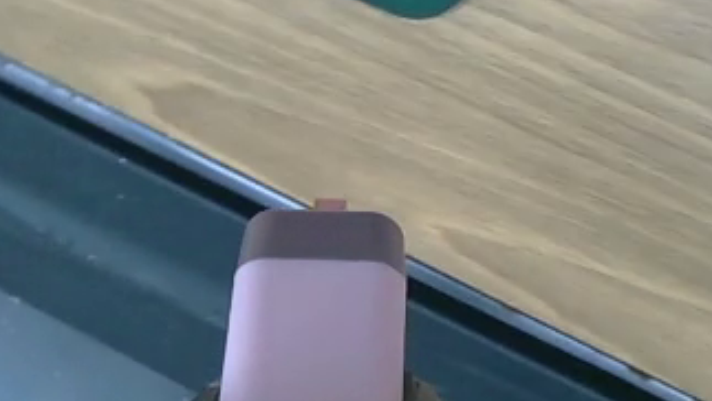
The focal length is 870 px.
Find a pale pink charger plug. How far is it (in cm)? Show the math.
Location: (311, 371)
Opposite edges: (224, 376), (402, 385)
Size in pixels = √((402 - 224)² + (385 - 376)²) = 178 px
True size ≈ 2.5 cm
Distance from the camera = focal length × true size / size in pixels = 870 × 2.5 / 178 = 12.2 cm
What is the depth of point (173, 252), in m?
0.333
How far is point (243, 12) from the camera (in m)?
0.243
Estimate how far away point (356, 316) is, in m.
0.126
